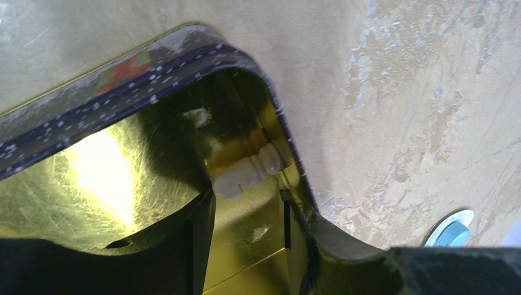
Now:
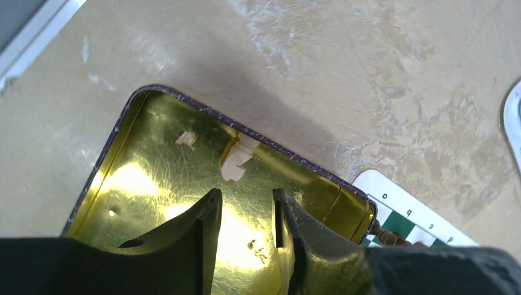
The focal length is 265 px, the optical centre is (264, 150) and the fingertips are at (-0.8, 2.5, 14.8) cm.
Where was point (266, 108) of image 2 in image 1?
[306, 129]
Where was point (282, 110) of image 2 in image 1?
[317, 141]
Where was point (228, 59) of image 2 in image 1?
[315, 52]
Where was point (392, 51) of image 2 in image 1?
[427, 143]
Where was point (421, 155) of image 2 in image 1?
[373, 232]
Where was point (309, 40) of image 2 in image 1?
[391, 89]
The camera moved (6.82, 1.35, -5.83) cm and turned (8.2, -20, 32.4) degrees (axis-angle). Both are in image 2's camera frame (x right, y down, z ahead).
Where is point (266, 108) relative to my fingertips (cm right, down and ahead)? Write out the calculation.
Match in image 1: (306, 129)
Lens distortion: small
Without the rotation = (306, 129) rotated by (-8.2, 20, -32.4) degrees = (395, 116)
Shift in x = 395 − 266 = 129 px
Pixels from centre = 395 − 264 = 131 px
Depth = (focal length × move right − pixels from centre × move ahead) ÷ shift = (265 × 6.82 − 131 × (-5.83)) ÷ 129 = (1807.3 − (-763.73)) ÷ 129 = 2571.03 ÷ 129 = 19.9 cm
Right of the camera = (x − centre x) × depth ÷ focal length = (266 − 264) × 19.9 ÷ 265 = 0.2 cm
Down from the camera = (y − centre y) × depth ÷ focal length = (108 − 150) × 19.9 ÷ 265 = -3.2 cm
Offset = (right, down, depth) − fingertips = (0.2, -3.2, 19.9) − (-0.8, 2.5, 14.8) = (1.0, -5.7, 5.1) cm
Is that point where the fingertips would close? no
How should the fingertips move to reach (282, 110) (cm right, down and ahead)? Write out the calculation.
Match in image 1: (317, 141)
Lens distortion: small
Without the rotation = (317, 141) rotated by (-8.2, 20, -32.4) degrees = (415, 120)
Shift in x = 415 − 282 = 133 px
Pixels from centre = 415 − 264 = 151 px
Depth = (focal length × move right − pixels from centre × move ahead) ÷ shift = (265 × 6.82 − 151 × (-5.83)) ÷ 133 = (1807.3 − (-880.33)) ÷ 133 = 2687.63 ÷ 133 = 20.2 cm
Right of the camera = (x − centre x) × depth ÷ focal length = (282 − 264) × 20.2 ÷ 265 = 1.4 cm
Down from the camera = (y − centre y) × depth ÷ focal length = (110 − 150) × 20.2 ÷ 265 = -3.0 cm
Offset = (right, down, depth) − fingertips = (1.4, -3.0, 20.2) − (-0.8, 2.5, 14.8) = (2.2, -5.5, 5.4) cm
Is that point where the fingertips would close? no
